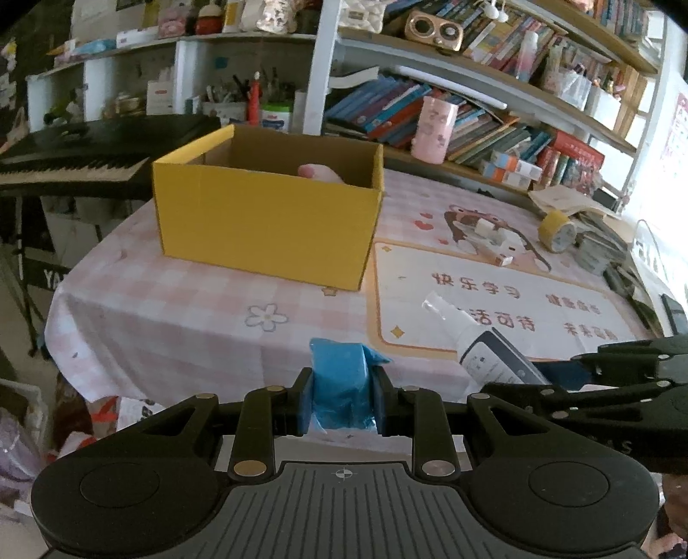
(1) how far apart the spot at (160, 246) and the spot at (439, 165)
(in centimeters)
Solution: Approximately 65.6 centimeters.
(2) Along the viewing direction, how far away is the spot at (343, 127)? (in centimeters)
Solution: Approximately 73.2 centimeters.
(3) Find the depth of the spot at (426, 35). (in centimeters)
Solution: Approximately 53.2 centimeters.
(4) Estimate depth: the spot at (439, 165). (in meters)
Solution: Approximately 0.732 meters.
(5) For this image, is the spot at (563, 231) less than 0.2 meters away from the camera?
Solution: No.
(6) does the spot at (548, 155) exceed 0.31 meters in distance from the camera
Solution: Yes.
